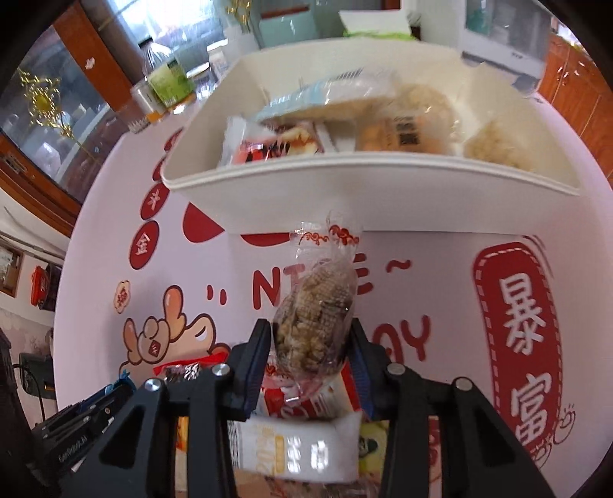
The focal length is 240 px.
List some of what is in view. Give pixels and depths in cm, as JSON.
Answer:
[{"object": "white bin", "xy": [345, 179], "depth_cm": 11.9}, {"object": "white-and-yellow packet", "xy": [295, 448], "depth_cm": 10.3}]

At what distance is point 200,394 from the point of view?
60 mm

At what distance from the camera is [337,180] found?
0.120 meters

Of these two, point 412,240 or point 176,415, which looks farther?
point 412,240

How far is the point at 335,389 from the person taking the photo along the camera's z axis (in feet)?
0.438

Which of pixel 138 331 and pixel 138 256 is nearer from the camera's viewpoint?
pixel 138 331

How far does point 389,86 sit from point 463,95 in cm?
19.3

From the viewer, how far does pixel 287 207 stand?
15.3 centimetres

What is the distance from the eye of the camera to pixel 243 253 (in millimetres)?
198

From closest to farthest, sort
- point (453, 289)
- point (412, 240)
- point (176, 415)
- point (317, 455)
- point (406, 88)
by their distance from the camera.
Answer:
point (176, 415)
point (317, 455)
point (453, 289)
point (412, 240)
point (406, 88)

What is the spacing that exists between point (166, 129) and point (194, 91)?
0.337 ft

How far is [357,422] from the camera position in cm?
11.2

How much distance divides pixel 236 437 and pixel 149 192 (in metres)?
0.317

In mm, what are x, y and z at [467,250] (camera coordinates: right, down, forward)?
(132, -11, 162)

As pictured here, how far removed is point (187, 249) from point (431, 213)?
0.714 ft

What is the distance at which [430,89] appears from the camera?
20.7 centimetres

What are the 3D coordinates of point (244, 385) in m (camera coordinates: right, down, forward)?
(-0.020, 0.039, 0.067)

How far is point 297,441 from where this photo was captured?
0.341 ft
